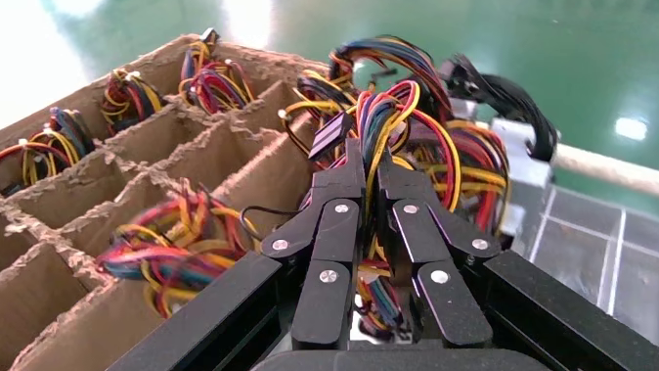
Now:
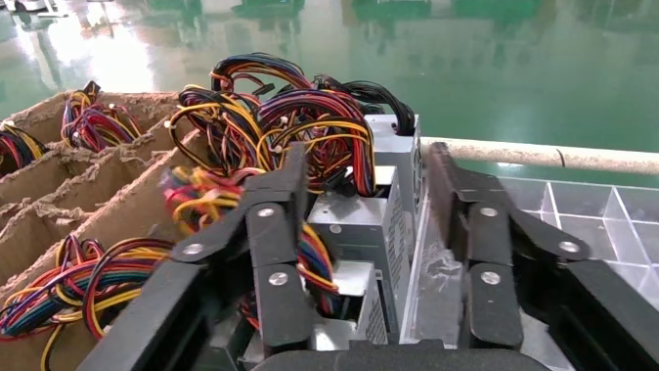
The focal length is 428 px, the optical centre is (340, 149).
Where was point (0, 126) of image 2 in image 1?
[127, 77]
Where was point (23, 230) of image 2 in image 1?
[139, 195]
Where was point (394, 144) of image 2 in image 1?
[525, 170]
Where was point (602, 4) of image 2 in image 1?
out of view
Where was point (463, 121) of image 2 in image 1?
[592, 84]
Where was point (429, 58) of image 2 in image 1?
[568, 1]
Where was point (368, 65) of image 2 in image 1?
[493, 0]
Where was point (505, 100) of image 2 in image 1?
[650, 65]
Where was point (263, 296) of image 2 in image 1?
on the gripper
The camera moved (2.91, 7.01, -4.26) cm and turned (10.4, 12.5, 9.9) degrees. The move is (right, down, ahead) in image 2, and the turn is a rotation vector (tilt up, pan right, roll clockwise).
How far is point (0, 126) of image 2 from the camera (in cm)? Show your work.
Same point in image 1: (127, 77)
Lens distortion: small
With the camera's turn undone = (127, 77) rotated by (-10.4, -12.5, -9.9) degrees = (-8, 202)
Shift in y = 202 - 126 = 76 px
Pixels from centre = 202 - 149 = 53 px
Depth = (focal length · move down - pixels from centre · move ahead) / shift = (428 · 7.01 - 53 · (-4.26)) / 76 = (3000.28 - (-225.78)) / 76 = 3226.06 / 76 = 42.4 cm
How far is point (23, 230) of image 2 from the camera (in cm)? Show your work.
Same point in image 1: (139, 195)
Lens distortion: small
With the camera's turn undone = (139, 195) rotated by (-10.4, -12.5, -9.9) degrees = (17, 339)
Shift in y = 339 - 230 = 109 px
Pixels from centre = 339 - 149 = 190 px
Depth = (focal length · move down - pixels from centre · move ahead) / shift = (428 · 7.01 - 190 · (-4.26)) / 109 = (3000.28 - (-809.4)) / 109 = 3809.68 / 109 = 35.0 cm
